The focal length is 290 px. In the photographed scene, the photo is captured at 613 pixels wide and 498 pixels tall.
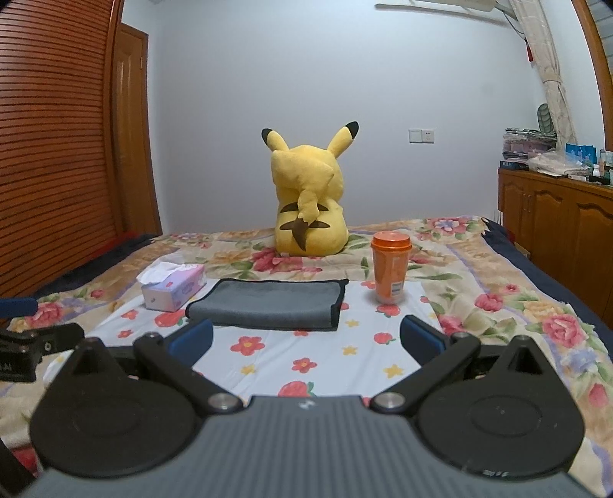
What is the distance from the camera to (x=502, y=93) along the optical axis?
1437mm

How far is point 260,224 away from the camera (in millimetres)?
2006

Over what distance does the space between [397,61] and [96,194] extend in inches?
74.12

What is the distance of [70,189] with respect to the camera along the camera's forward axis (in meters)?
0.729

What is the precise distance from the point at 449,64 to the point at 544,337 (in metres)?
1.880

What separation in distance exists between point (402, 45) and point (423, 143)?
0.723m

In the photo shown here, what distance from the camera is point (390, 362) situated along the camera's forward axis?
388 mm

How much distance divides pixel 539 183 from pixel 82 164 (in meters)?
2.168

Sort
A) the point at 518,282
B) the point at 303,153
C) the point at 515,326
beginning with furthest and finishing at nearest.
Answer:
the point at 303,153, the point at 518,282, the point at 515,326

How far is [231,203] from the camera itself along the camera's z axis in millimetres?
1983

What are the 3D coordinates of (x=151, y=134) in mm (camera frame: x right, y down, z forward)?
(-1258, -933, 1872)

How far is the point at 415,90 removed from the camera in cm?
157.1

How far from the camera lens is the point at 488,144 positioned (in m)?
1.589

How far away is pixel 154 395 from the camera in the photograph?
0.171 ft

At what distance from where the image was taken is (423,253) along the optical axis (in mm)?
859

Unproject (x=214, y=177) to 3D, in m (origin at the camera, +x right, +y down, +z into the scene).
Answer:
(-0.685, -0.540, 1.933)

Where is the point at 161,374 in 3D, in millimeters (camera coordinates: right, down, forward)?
(-41, 34, 66)

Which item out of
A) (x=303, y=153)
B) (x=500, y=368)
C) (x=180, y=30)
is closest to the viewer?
(x=500, y=368)

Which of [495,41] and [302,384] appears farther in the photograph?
[495,41]

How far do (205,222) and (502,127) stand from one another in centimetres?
231.8

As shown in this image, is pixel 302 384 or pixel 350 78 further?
pixel 350 78

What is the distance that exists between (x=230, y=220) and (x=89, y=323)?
157.1 cm
